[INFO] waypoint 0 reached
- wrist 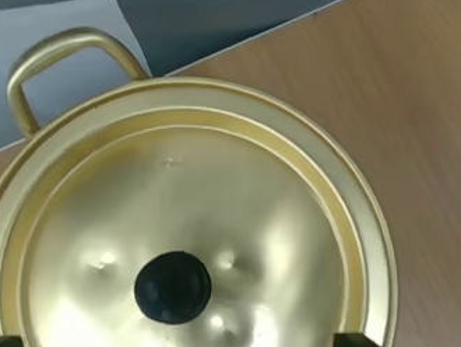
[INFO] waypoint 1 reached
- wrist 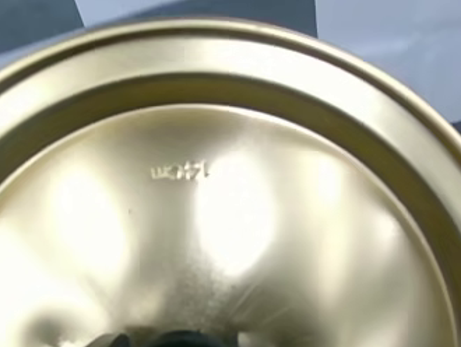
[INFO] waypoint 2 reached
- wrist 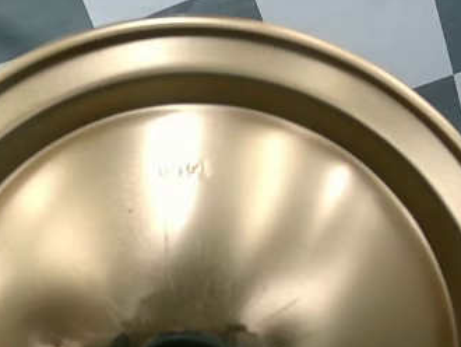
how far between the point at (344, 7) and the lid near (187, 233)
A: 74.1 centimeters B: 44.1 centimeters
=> B
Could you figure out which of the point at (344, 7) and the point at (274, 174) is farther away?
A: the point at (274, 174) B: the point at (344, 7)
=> B
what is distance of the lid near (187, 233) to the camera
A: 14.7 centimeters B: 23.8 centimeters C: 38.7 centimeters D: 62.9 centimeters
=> A
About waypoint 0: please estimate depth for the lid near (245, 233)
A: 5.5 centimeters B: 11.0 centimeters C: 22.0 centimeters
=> C
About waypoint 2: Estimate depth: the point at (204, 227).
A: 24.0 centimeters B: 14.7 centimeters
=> B
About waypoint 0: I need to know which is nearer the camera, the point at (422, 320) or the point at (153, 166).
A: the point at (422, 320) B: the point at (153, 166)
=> B
